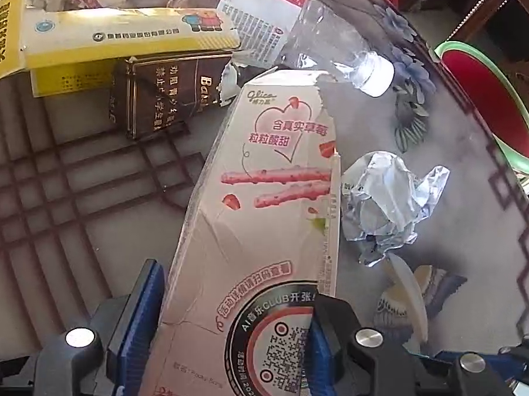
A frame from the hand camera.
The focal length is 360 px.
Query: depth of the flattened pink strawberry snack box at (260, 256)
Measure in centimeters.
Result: 9.1 cm
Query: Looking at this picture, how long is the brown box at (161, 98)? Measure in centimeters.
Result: 6.1 cm
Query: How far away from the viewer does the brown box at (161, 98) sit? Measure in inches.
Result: 7.4 in
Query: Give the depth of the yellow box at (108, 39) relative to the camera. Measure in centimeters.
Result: 16.5 cm
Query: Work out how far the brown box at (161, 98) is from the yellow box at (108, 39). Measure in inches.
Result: 1.7 in
